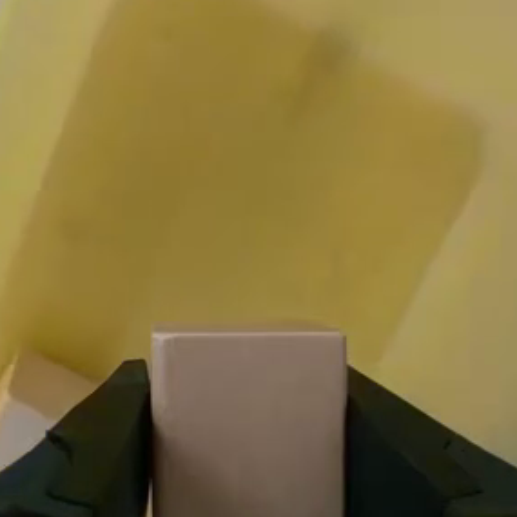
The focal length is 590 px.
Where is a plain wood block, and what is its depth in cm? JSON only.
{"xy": [245, 383], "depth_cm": 8.4}
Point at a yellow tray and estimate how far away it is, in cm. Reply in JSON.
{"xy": [416, 151], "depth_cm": 15.7}
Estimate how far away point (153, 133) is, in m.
0.147
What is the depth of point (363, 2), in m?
0.145
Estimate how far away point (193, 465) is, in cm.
8.5
